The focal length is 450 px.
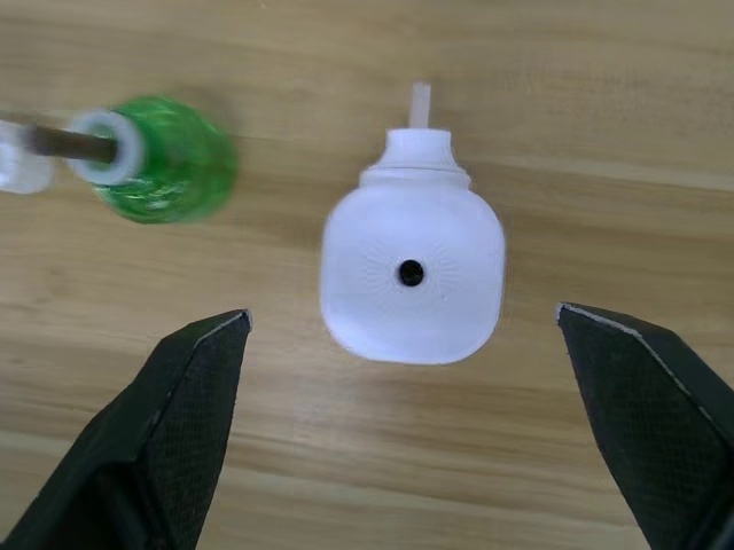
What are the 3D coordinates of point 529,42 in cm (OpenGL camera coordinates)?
(5.5, 7.9, -15.2)

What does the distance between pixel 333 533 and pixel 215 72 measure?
187 mm

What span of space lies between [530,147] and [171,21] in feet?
0.453

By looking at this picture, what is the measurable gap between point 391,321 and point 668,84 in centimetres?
12.9

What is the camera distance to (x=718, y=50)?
0.488ft

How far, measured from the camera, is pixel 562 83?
0.502 feet

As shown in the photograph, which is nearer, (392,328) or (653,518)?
(653,518)

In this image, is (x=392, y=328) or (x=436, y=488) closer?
(x=392, y=328)

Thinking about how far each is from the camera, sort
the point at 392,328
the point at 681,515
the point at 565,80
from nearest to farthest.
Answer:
the point at 681,515, the point at 392,328, the point at 565,80

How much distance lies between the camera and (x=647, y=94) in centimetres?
15.2

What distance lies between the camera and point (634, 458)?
0.244ft

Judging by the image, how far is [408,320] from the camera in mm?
117

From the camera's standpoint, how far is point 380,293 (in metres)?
0.117

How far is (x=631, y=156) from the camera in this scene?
0.155m

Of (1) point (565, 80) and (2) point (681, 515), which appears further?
(1) point (565, 80)

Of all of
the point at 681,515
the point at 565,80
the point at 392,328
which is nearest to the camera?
the point at 681,515

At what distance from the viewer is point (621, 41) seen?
0.150 meters

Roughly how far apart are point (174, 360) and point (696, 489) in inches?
3.10

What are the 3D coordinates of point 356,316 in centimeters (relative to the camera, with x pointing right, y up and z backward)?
(-0.3, -1.2, -11.9)

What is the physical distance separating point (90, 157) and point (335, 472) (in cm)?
14.3

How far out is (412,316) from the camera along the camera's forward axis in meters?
0.117

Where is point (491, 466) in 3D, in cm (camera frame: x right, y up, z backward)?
(5.0, -7.8, -17.8)

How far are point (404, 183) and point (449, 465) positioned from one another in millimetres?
121
